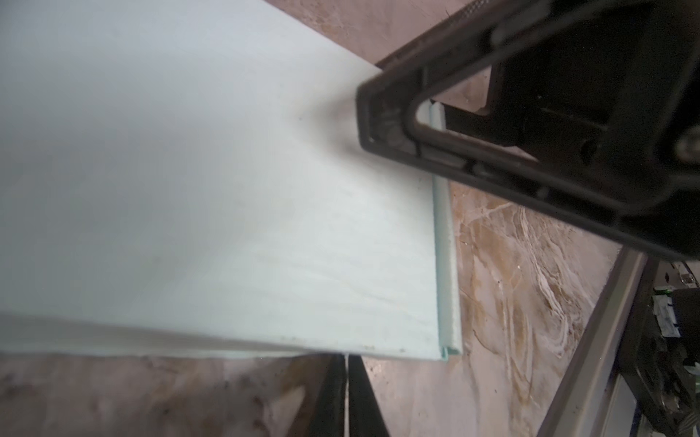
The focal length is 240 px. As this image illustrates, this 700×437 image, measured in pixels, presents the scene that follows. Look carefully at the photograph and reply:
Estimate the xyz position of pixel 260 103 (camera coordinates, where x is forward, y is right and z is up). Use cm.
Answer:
(7.6, -2.6, 3.6)

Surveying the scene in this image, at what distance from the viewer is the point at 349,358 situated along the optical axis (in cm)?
9.0

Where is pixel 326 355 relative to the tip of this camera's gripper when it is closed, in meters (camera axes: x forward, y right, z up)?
(0.006, -0.007, 0.003)

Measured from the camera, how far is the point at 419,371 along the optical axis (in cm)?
11.6

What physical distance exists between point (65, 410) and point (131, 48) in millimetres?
93

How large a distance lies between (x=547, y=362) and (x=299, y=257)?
182 mm

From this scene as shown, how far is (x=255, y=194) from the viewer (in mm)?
66

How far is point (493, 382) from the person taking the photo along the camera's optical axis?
0.434 feet

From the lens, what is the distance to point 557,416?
5.81 inches

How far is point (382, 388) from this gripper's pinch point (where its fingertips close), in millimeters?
24

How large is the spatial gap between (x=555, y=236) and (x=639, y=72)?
197 millimetres

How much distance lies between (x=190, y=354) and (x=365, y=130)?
8.6cm

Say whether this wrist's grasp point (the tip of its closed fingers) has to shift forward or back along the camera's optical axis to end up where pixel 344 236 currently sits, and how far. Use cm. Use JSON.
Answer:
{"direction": "back", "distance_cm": 2.1}

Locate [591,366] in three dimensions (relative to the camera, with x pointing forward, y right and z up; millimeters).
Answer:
(175, 176, -91)

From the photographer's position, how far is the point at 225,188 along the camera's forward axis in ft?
0.208

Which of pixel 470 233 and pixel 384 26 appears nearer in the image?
pixel 470 233

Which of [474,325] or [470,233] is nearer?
[474,325]

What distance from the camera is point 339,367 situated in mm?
85

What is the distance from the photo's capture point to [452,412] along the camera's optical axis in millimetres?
117

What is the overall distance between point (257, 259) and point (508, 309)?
6.34 inches

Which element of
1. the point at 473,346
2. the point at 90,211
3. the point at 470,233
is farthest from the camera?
the point at 470,233

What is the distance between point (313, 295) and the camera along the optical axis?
6.4 centimetres

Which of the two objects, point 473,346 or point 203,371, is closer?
point 203,371

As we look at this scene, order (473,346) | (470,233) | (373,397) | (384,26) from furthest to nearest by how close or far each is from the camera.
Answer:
(384,26), (470,233), (473,346), (373,397)

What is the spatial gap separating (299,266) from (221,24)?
0.078 m

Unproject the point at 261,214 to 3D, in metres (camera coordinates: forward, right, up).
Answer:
(0.065, -0.022, 0.004)

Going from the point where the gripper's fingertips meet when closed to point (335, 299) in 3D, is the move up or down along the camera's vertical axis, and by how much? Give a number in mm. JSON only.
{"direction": "up", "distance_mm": 33}
